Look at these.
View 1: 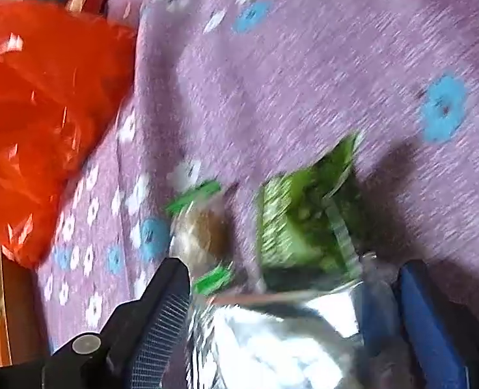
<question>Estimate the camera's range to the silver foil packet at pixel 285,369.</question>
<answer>11 centimetres</answer>
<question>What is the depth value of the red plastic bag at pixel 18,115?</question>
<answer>30 centimetres</answer>
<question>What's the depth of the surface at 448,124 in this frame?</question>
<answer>12 centimetres</answer>
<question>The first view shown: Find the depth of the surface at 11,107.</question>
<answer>29 centimetres</answer>
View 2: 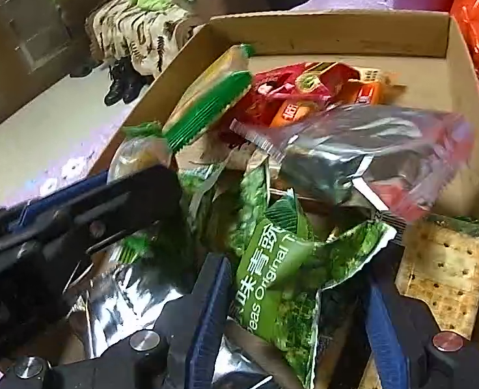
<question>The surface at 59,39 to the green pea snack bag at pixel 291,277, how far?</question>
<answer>323 centimetres</answer>
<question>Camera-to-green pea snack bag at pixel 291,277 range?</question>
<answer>11 centimetres</answer>
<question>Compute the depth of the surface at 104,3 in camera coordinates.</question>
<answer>234 centimetres</answer>
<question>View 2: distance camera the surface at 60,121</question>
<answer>227 centimetres</answer>
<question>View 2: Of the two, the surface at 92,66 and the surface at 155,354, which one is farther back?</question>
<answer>the surface at 92,66</answer>
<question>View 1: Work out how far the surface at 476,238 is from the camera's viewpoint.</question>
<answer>11 centimetres</answer>
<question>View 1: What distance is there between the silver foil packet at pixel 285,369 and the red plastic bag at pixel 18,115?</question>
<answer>30 centimetres</answer>
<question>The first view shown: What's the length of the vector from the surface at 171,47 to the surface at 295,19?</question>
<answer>12 centimetres</answer>
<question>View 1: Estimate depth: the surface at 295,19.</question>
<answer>20 centimetres</answer>
